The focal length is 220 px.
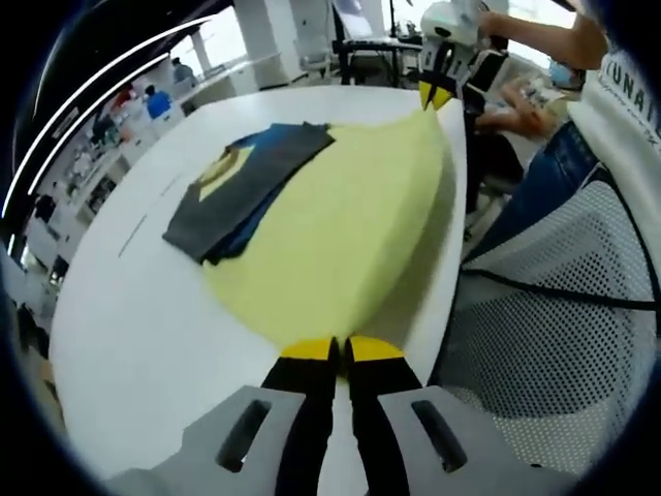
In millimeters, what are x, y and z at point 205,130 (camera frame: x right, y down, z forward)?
(-437, -369, 543)

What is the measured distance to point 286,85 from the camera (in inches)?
117.63

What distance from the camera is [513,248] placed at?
14.9 cm

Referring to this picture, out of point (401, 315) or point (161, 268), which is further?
point (161, 268)

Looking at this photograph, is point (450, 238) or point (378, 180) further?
point (378, 180)

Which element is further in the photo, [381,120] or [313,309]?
[381,120]

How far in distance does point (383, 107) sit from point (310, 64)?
306.4 cm

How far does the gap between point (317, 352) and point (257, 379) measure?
127mm

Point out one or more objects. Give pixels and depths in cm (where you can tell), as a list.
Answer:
- table (155,331)
- dark grey template (243,186): 31.0 cm
- garment (341,238): 22.9 cm

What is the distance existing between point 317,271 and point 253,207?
140 mm

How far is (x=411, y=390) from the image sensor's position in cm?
6.4

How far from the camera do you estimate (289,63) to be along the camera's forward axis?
2710 mm

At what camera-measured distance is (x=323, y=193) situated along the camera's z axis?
0.903 ft

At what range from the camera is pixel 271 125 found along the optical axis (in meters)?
0.43

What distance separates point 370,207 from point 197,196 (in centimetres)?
30.2

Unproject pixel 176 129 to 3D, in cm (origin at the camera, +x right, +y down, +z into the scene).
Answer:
(-74.0, -51.8, 68.1)

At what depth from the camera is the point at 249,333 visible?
195 millimetres

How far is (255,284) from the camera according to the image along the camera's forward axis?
218 millimetres
